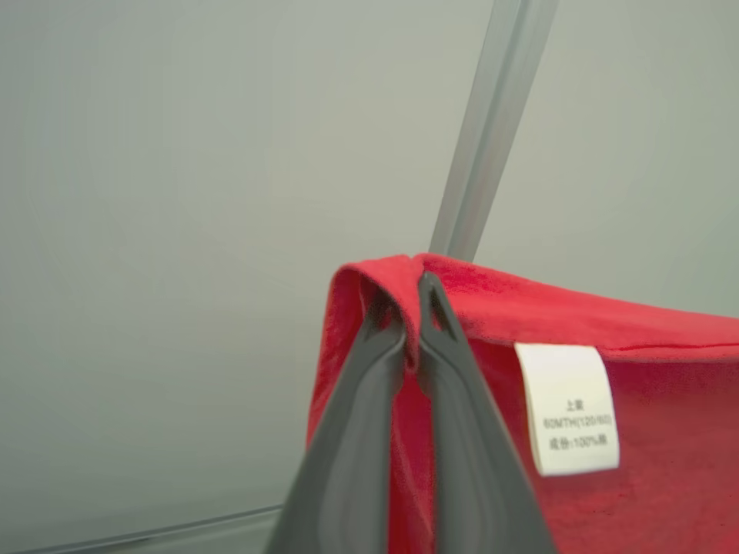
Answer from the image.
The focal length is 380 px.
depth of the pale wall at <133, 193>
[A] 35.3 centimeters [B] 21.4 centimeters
A
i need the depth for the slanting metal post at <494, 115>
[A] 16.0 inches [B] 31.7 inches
A
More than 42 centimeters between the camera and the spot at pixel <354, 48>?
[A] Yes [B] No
B
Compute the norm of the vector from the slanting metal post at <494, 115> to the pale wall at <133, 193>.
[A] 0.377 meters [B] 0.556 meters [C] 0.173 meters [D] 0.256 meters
A
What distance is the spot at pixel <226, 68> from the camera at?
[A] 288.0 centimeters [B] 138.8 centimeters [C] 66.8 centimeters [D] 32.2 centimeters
D
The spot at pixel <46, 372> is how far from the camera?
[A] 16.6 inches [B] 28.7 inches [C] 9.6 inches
A
